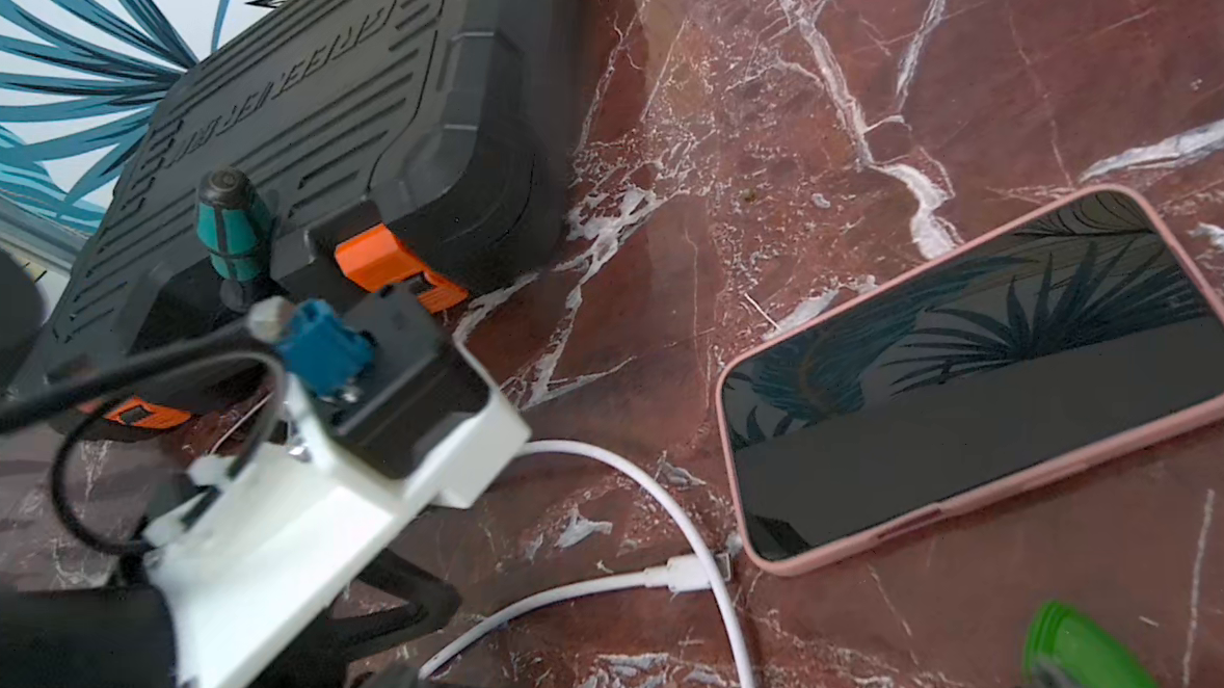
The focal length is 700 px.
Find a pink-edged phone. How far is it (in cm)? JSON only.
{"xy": [1055, 346], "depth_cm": 20.6}
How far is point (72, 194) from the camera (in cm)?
69.9
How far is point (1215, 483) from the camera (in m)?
0.18
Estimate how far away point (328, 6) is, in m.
0.45
